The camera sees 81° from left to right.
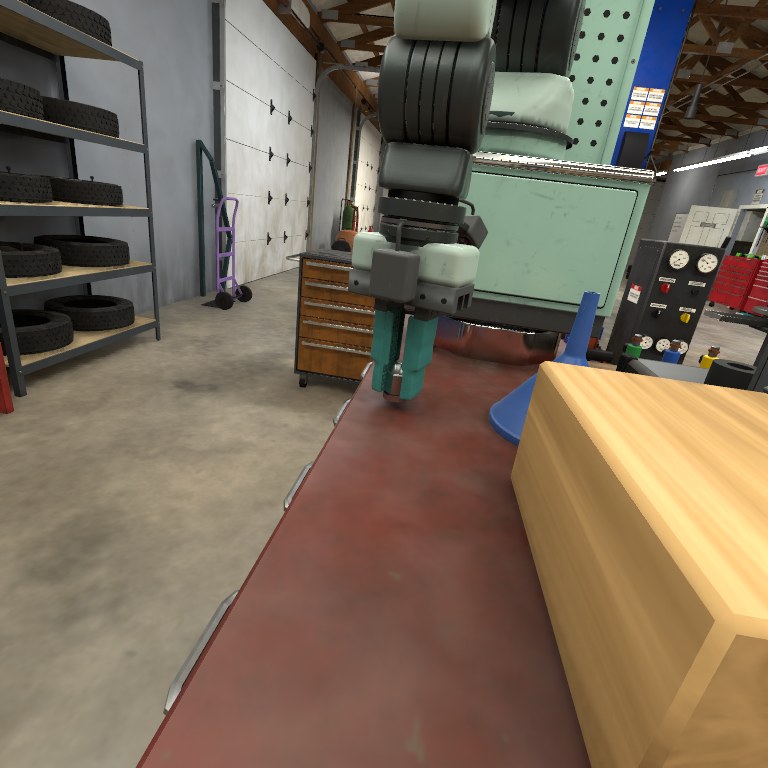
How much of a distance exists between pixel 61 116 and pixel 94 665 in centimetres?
268.2

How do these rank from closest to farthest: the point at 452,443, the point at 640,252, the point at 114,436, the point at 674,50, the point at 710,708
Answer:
the point at 710,708, the point at 452,443, the point at 114,436, the point at 640,252, the point at 674,50

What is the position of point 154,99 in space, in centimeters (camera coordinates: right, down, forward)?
(-188.6, -233.8, 367.6)

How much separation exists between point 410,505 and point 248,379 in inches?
106.66

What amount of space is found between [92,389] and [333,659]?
2.762 meters

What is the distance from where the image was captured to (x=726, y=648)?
104 millimetres

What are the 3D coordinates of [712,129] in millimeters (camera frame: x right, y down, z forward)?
(7724, -5984, 10520)

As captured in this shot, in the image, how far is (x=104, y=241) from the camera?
3.047 metres

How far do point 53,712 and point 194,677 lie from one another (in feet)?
3.956

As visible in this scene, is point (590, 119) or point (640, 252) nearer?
point (590, 119)

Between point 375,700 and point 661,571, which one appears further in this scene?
point 375,700

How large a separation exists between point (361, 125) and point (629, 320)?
9855 mm

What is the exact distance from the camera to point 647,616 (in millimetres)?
131

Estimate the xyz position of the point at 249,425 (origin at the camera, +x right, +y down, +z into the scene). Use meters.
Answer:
(-0.685, 0.211, 2.280)

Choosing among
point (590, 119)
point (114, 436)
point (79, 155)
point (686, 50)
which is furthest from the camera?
point (686, 50)

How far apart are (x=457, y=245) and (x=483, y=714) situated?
29.0cm

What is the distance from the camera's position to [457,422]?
1.299 ft

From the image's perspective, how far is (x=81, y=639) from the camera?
3.724 ft

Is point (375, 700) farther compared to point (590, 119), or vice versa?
point (590, 119)

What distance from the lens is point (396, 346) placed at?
1.337 feet

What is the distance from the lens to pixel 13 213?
6.785 feet

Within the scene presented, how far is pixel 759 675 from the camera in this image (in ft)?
0.345

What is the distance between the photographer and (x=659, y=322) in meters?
2.119
